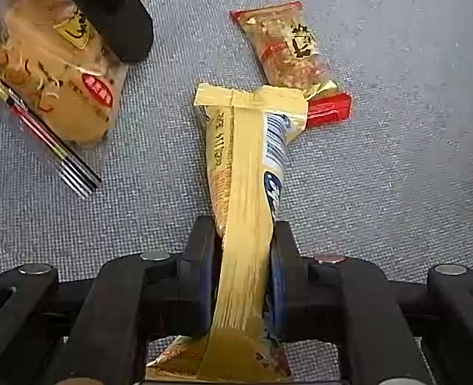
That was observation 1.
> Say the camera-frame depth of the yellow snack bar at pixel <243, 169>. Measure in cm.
Roughly 14.3 cm
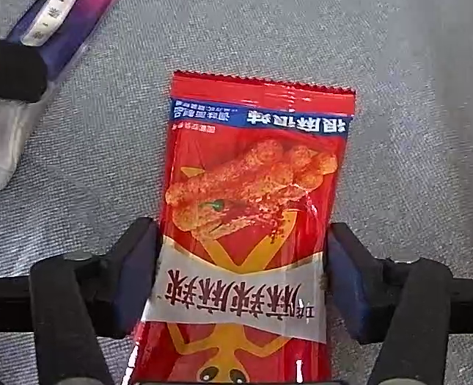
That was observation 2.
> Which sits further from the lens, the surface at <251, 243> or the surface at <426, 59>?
The surface at <426, 59>
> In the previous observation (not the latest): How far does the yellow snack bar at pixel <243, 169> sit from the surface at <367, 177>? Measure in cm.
Roughly 7.1 cm
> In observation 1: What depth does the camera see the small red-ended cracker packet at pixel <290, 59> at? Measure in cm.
Roughly 20.6 cm
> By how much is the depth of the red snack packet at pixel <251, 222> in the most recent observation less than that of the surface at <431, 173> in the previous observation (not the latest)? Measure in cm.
5.4 cm
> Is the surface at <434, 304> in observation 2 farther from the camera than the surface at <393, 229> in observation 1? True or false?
False
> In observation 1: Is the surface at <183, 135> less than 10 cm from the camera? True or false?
False
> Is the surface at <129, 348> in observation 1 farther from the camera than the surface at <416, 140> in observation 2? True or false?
False
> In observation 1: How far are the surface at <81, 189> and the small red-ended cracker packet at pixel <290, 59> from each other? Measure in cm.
Roughly 9.3 cm
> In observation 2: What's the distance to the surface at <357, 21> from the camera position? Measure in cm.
Roughly 24.5 cm
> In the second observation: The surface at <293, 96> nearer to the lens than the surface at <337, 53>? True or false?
True
